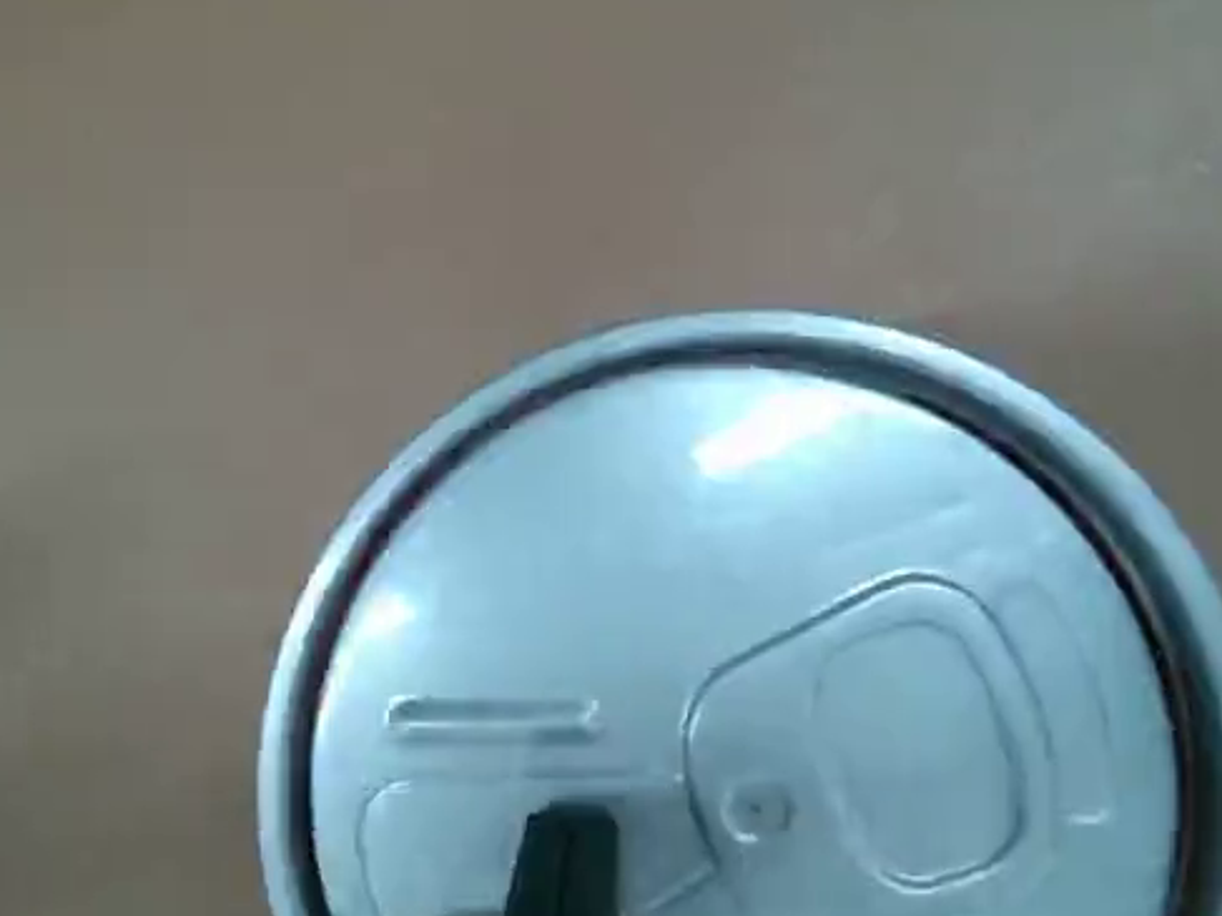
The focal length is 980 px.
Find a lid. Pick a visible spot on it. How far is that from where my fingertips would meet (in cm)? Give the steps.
Where the fingertips would meet: pixel (579, 854), depth ≈ 15.6 cm
Lid: pixel (733, 591), depth ≈ 15.4 cm
Ahead = object depth − fingertip depth = 15.4 − 15.6 = -0.2 cm
Right of the fingertips ≈ 2.5 cm
Down from the fingertips ≈ -4.2 cm
Distance = √(ahead² + right² + down²) = √((-0.2)² + 2.5² + (-4.2)²) = 4.9 cm
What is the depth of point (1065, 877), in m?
0.153
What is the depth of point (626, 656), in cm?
15.6
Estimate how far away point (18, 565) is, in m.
0.386
